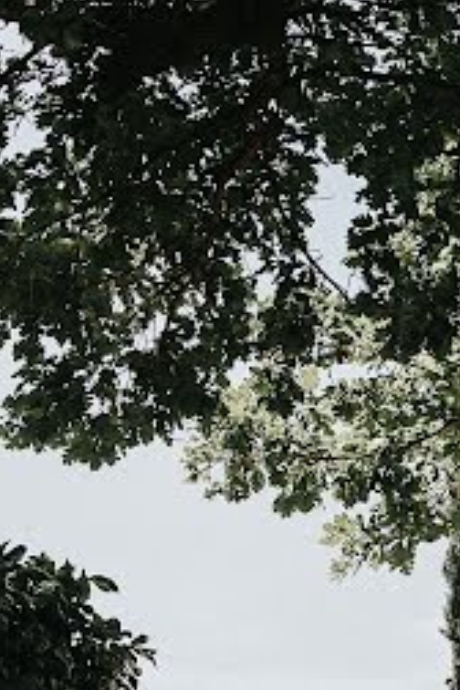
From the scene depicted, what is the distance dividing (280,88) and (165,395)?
72.7 inches

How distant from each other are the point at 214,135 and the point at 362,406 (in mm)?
4228

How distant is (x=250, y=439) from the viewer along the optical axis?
1311 cm

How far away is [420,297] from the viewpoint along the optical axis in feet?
30.9

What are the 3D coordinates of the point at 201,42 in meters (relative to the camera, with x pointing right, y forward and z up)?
(-0.14, 8.41, 1.50)

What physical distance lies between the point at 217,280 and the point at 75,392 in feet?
3.58

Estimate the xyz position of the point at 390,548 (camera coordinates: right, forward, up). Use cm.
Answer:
(127, 1290, -161)

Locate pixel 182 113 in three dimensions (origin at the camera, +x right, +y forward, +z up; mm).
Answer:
(-260, 9207, 1259)

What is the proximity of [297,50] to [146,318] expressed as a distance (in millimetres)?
1848

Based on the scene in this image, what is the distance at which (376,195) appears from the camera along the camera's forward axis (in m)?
8.81

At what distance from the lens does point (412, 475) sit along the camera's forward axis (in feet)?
42.1

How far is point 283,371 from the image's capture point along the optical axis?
36.6 feet

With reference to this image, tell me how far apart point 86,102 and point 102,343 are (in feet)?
5.39

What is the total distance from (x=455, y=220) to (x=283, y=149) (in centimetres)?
122

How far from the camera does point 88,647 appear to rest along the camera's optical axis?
259 inches

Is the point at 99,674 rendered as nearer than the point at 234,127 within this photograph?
Yes

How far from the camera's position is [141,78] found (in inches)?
337

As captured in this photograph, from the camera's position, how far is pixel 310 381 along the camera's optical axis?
12532mm

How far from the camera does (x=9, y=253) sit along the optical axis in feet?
30.8

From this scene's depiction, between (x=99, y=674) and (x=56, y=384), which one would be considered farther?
(x=56, y=384)
